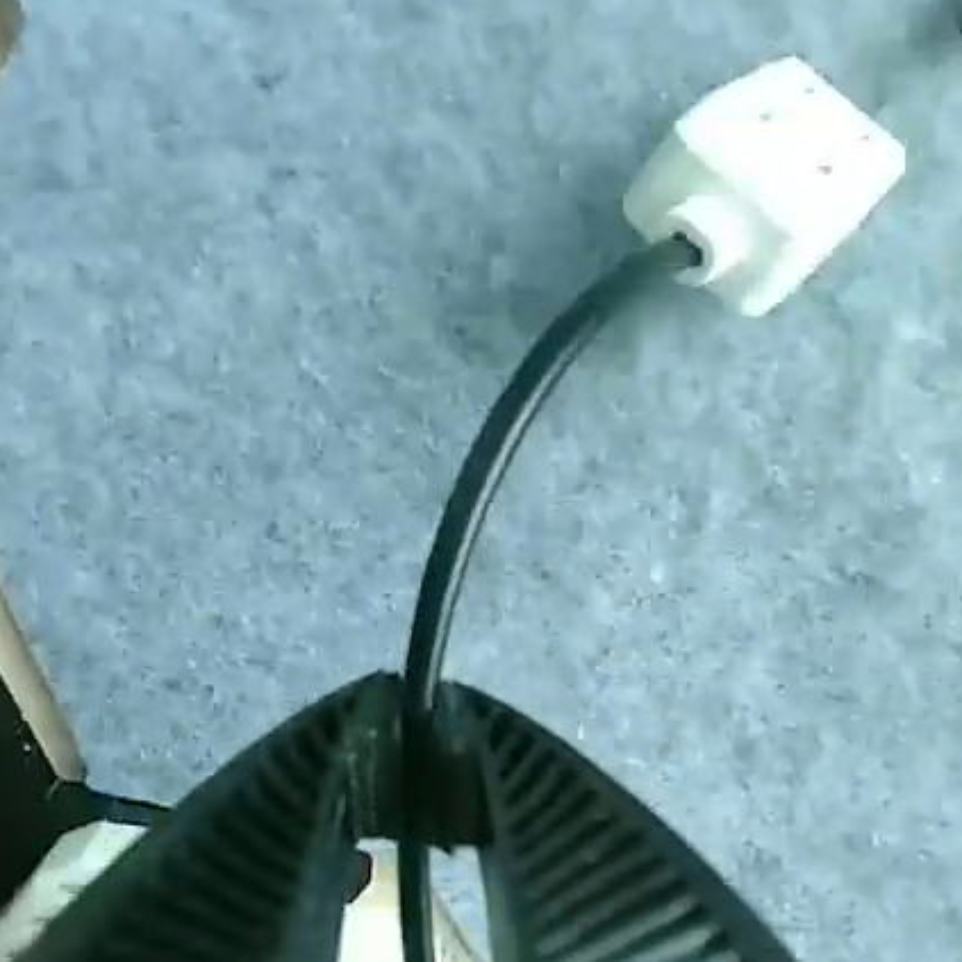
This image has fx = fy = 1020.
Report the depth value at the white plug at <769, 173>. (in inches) Around 5.8 in.
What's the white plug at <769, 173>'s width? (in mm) roughly 31 mm
